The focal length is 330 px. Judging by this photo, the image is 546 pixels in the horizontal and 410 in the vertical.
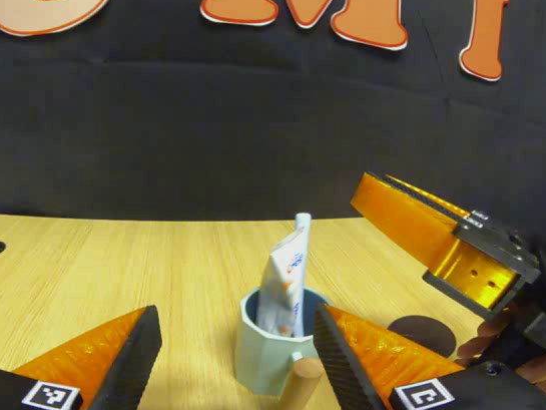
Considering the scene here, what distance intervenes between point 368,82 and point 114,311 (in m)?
0.583

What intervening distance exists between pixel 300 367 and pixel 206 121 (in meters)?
0.443

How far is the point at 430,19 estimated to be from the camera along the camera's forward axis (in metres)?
0.482

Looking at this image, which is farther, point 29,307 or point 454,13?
point 454,13

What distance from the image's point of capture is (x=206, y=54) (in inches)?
17.71

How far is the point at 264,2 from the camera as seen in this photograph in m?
0.419

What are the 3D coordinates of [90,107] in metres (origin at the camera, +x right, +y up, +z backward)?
(-0.302, 0.182, -0.448)

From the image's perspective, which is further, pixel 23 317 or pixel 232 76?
pixel 232 76

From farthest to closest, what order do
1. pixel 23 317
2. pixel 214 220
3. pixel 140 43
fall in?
pixel 214 220 → pixel 140 43 → pixel 23 317

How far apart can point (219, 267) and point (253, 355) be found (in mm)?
251

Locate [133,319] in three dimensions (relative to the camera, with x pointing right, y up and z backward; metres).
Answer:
(-0.060, -0.059, -0.124)

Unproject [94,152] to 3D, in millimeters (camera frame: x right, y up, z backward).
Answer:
(-310, 101, -491)

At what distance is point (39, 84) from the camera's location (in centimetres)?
40.0

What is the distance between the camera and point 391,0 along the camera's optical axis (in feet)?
1.481

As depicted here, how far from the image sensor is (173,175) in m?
0.548

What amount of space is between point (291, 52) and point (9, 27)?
0.504 meters

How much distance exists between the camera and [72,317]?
1.053ft

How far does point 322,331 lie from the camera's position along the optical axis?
5.31 inches

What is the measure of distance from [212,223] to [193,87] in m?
0.292

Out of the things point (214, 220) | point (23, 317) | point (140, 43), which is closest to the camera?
point (23, 317)

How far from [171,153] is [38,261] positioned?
1.021 ft

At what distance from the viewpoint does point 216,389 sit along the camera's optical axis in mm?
271
